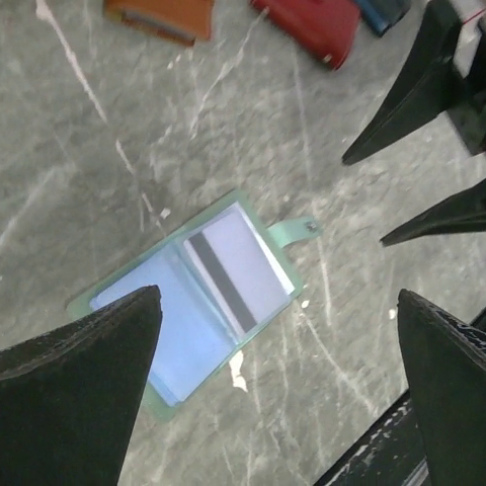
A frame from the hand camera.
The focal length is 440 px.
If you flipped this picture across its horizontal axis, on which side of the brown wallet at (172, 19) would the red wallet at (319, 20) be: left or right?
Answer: right
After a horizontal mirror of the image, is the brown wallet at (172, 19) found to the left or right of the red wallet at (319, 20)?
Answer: right
